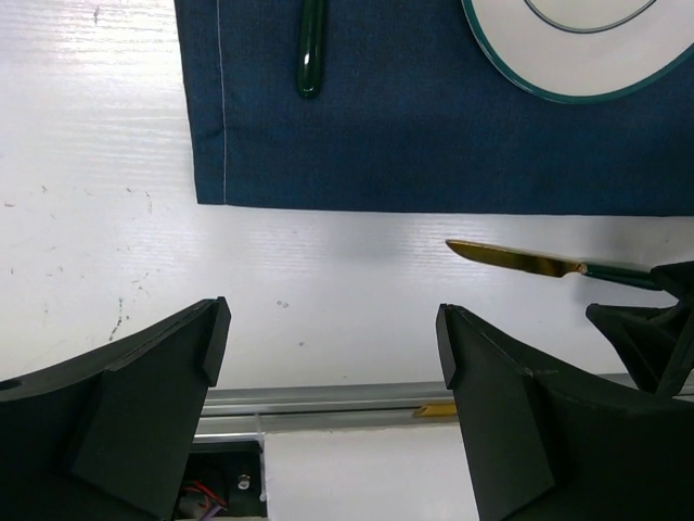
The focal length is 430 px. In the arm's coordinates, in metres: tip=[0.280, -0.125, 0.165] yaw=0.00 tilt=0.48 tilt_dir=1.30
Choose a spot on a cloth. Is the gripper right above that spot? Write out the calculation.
Cloth: pixel (415, 127)
Going straight down, the gripper lands at: (309, 196)
Error right in the image ≈ 0.069 m
Error up in the image ≈ 0.044 m
Image right, in the arm's axes = (cos(yaw), sin(yaw)) = (cos(0.00), sin(0.00)) = (1.000, 0.000)
Image up, in the arm's axes = (-sin(yaw), cos(yaw)) = (0.000, 1.000)
Move = error right · image right + error up · image up = 0.069 · (1.000, 0.000) + 0.044 · (0.000, 1.000) = (0.069, 0.044) m
Goal = tip + move = (0.280, -0.125) + (0.069, 0.044) = (0.349, -0.081) m
Length of the move = √(0.069² + 0.044²) = 0.082 m
Lined up (within 0.02 m)? 0.082 ≥ 0.02, so no
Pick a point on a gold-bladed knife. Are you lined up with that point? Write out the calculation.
Gold-bladed knife: pixel (488, 254)
Going straight down, the gripper lands at: (309, 196)
Error right in the image ≈ 0.135 m
Error up in the image ≈ -0.051 m
Image right, in the arm's axes = (cos(yaw), sin(yaw)) = (cos(0.00), sin(0.00)) = (1.000, 0.000)
Image up, in the arm's axes = (-sin(yaw), cos(yaw)) = (0.000, 1.000)
Move = error right · image right + error up · image up = 0.135 · (1.000, 0.000) + (-0.051) · (0.000, 1.000) = (0.135, -0.051) m
Goal = tip + move = (0.280, -0.125) + (0.135, -0.051) = (0.415, -0.176) m
Length of the move = √(0.135² + (-0.051)²) = 0.144 m
Lined up (within 0.02 m)? 0.144 ≥ 0.02, so no
